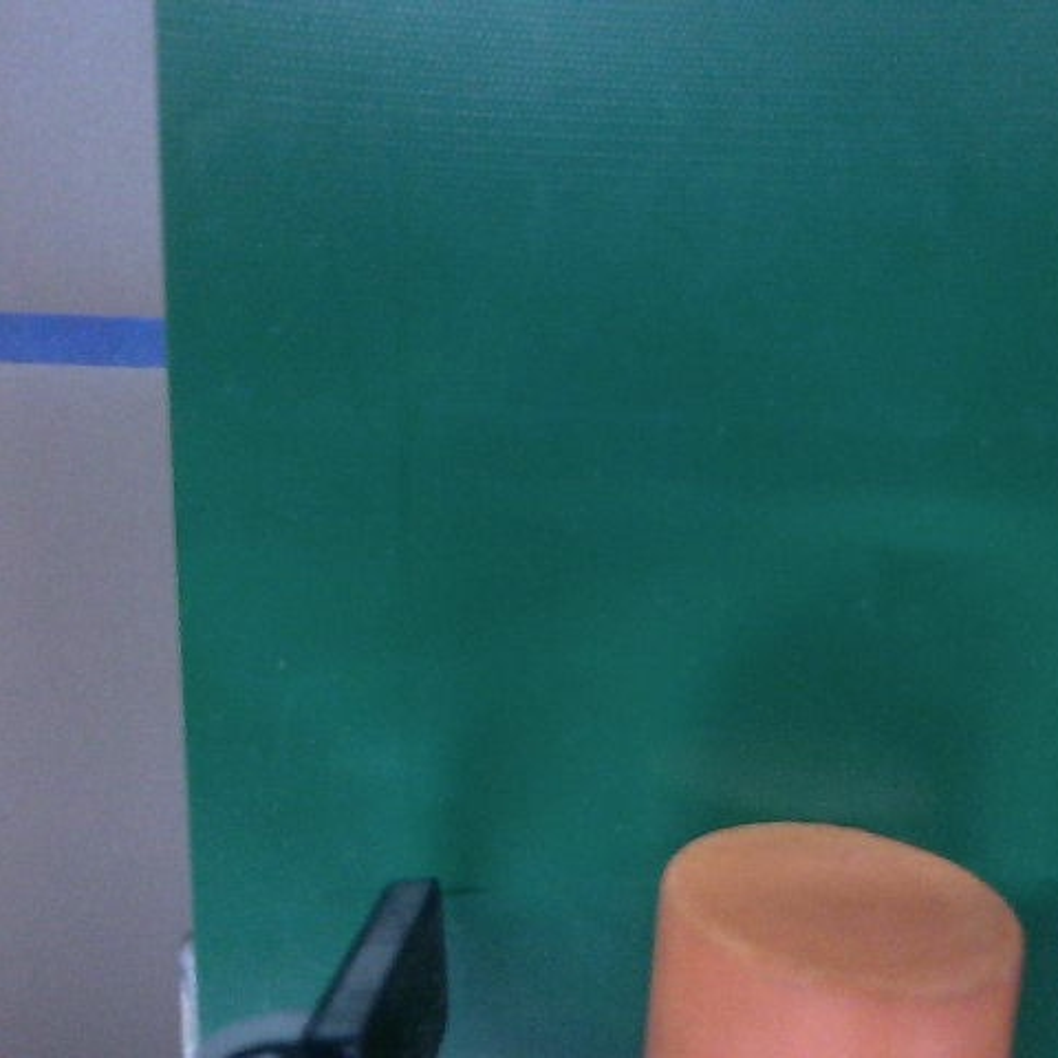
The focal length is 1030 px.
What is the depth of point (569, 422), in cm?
14.3
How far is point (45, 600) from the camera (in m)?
0.215
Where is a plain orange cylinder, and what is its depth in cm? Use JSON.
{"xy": [812, 937], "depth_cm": 12.8}
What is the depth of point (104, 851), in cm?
22.3
